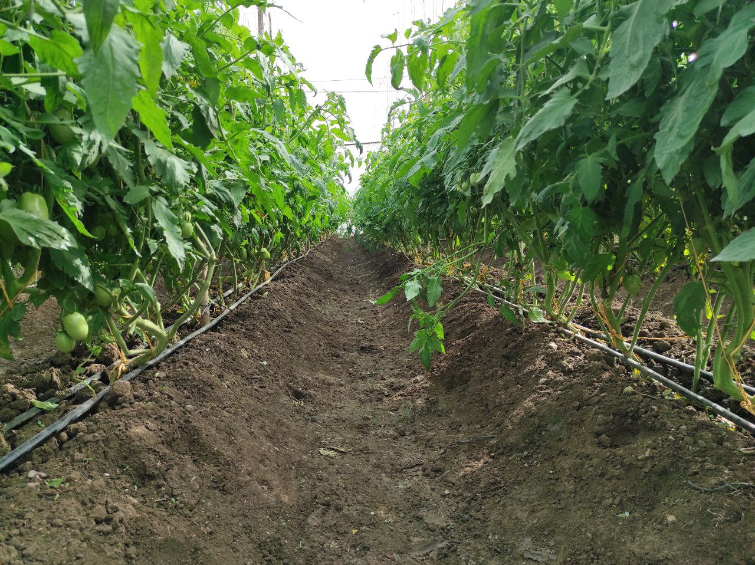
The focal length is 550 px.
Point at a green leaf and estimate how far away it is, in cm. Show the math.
Location: (111, 80)
Endpoints: (105, 137), (117, 27)
Size in the image = √((117 - 105)² + (137 - 27)²) = 111 px
True size ≈ 10.0 cm
Distance = focal length × true size / size in the image = 550 × 10.0 / 111 = 49.5 cm
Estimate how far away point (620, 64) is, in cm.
63.9
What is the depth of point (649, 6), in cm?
63.5
